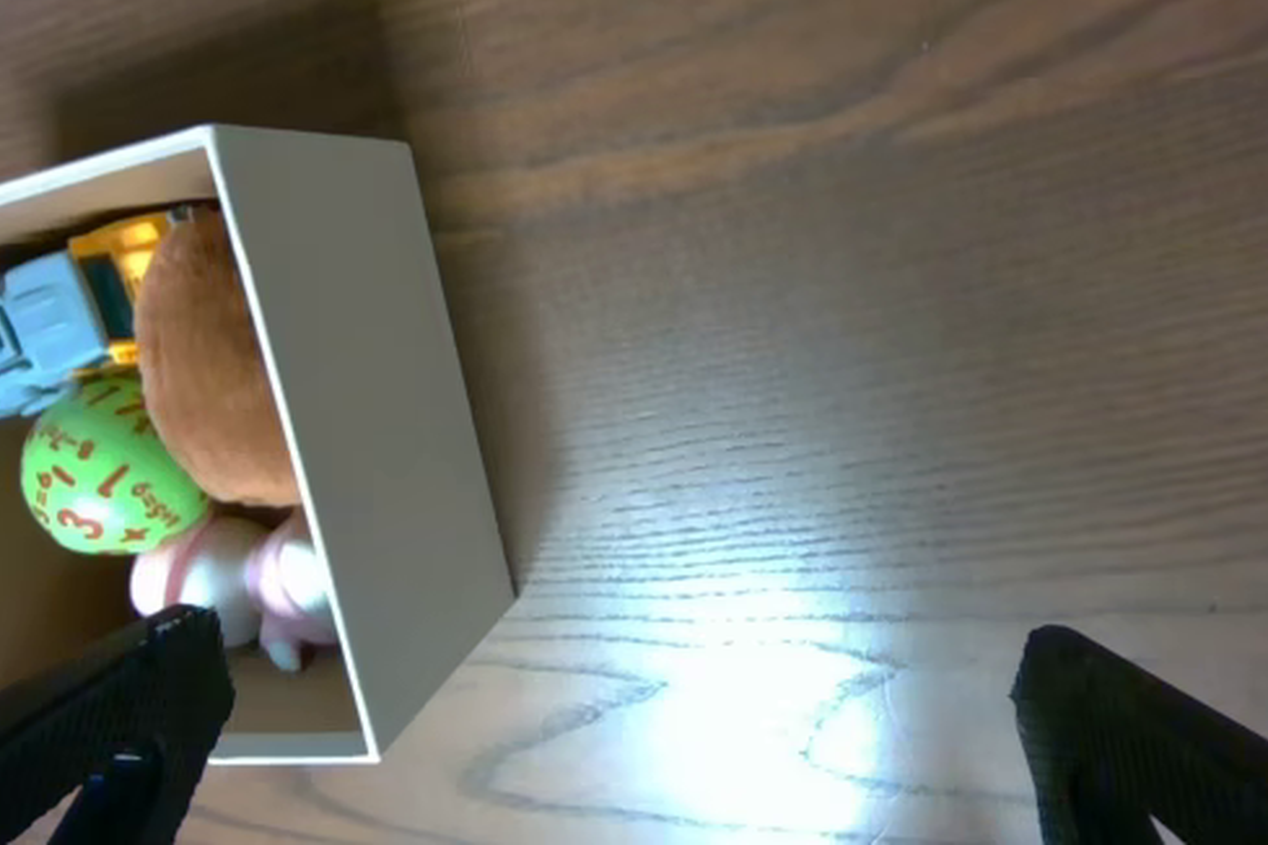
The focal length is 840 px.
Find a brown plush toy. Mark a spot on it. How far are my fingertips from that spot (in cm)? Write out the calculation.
Where the fingertips would meet: at (612, 684), depth ≈ 9.5 cm
Brown plush toy: at (211, 400), depth ≈ 25.6 cm
Forward = object depth − fingertip depth = 25.6 − 9.5 = 16.1 cm
Right of the fingertips ≈ -12.3 cm
Down from the fingertips ≈ -2.7 cm
Distance = √(forward² + right² + down²) = √(16.1² + (-12.3)² + (-2.7)²) = 20.4 cm
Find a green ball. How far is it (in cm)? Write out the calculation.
Pixel: (112, 496)
Edge pixels: (58, 402), (146, 549)
Span in the image = √((146 − 58)² + (549 − 402)²) = 171 px
True span ≈ 6.2 cm
Distance = focal length × true span ÷ span in the image = 840 × 6.2 ÷ 171 = 30.5 cm
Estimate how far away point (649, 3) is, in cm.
28.1
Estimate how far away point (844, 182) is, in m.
0.275
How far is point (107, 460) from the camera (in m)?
0.295
